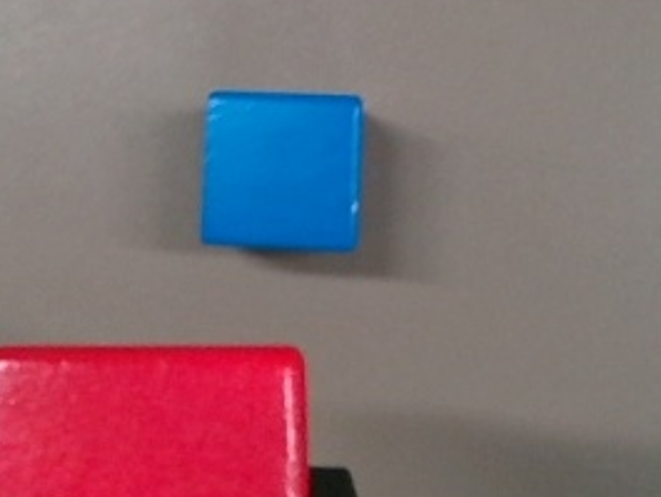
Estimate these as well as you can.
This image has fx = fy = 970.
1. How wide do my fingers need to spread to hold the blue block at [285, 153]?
5.0 centimeters
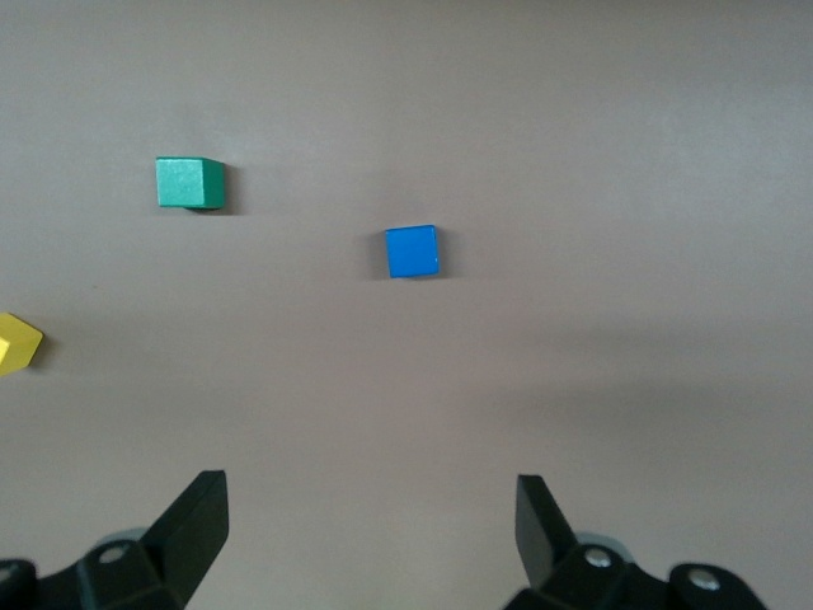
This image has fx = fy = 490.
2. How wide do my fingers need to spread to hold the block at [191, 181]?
6.5 centimeters
